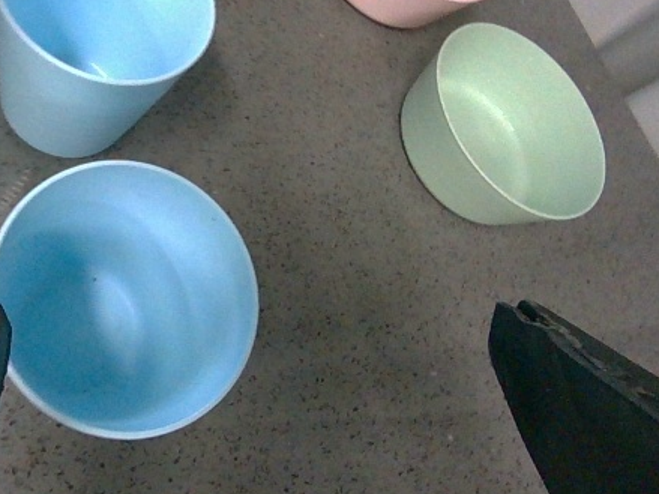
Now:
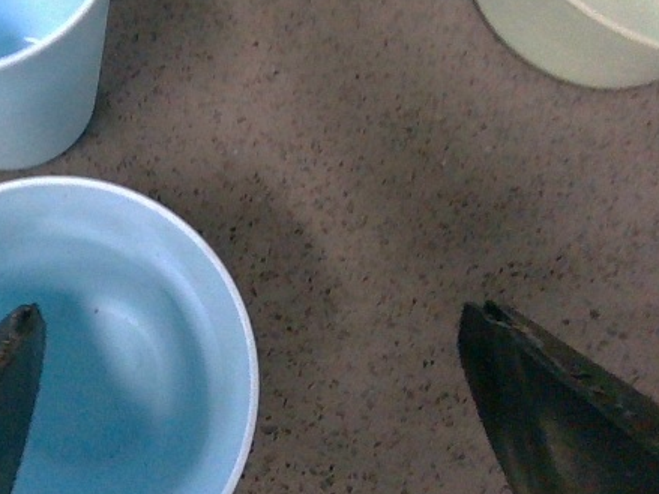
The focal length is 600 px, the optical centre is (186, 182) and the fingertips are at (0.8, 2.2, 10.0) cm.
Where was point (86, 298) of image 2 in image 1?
[90, 267]
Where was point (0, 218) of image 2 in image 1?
[100, 185]
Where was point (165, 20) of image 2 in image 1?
[187, 79]
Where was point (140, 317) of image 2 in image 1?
[128, 294]
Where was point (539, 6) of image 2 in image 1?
[442, 150]
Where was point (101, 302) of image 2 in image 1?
[100, 274]
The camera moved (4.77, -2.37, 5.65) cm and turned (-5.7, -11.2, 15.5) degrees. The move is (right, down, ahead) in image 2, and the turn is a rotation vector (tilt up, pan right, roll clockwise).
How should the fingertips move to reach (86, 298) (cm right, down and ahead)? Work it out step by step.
Match in image 1: (90, 267)
Lens distortion: small
Without the rotation = (90, 267) rotated by (5.7, 11.2, -15.5) degrees = (225, 213)
Disparity in x = 225 − 86 = 139 px
Pixels from centre = 225 − 186 = 39 px
Depth = (focal length × move right − pixels from centre × move ahead) ÷ disparity = (600 × 4.77 − 39 × 5.65) ÷ 139 = (2862 − 220.35) ÷ 139 = 2641.65 ÷ 139 = 19.0 cm
Right of the camera = (x − centre x) × depth ÷ focal length = (86 − 186) × 19.0 ÷ 600 = -3.2 cm
Down from the camera = (y − centre y) × depth ÷ focal length = (298 − 182) × 19.0 ÷ 600 = 3.7 cm
From the fingertips = (right, down, depth) − fingertips = (-3.2, 3.7, 19.0) − (0.8, 2.2, 10.0) = (-4.0, 1.5, 9.0) cm
Between the fingers? no
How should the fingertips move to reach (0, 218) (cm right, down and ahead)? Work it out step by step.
Match in image 1: (100, 185)
Lens distortion: small
Without the rotation = (100, 185) rotated by (5.7, 11.2, -15.5) degrees = (212, 133)
Disparity in x = 212 − 0 = 212 px
Pixels from centre = 212 − 186 = 26 px
Depth = (focal length × move right − pixels from centre × move ahead) ÷ disparity = (600 × 4.77 − 26 × 5.65) ÷ 212 = (2862 − 146.9) ÷ 212 = 2715.1 ÷ 212 = 12.8 cm
Right of the camera = (x − centre x) × depth ÷ focal length = (0 − 186) × 12.8 ÷ 600 = -4.0 cm
Down from the camera = (y − centre y) × depth ÷ focal length = (218 − 182) × 12.8 ÷ 600 = 0.8 cm
From the fingertips = (right, down, depth) − fingertips = (-4.0, 0.8, 12.8) − (0.8, 2.2, 10.0) = (-4.8, -1.4, 2.8) cm
Between the fingers? no
